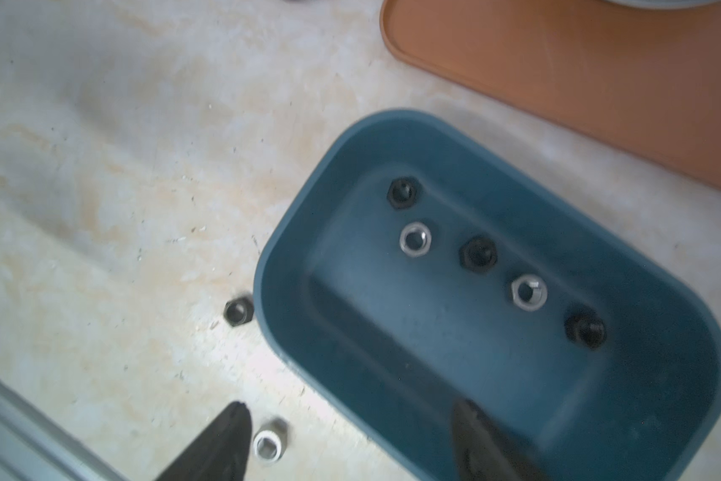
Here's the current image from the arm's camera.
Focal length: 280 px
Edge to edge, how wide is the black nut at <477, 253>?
1.1 inches.
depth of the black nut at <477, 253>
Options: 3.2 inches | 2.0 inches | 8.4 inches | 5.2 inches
8.4 inches
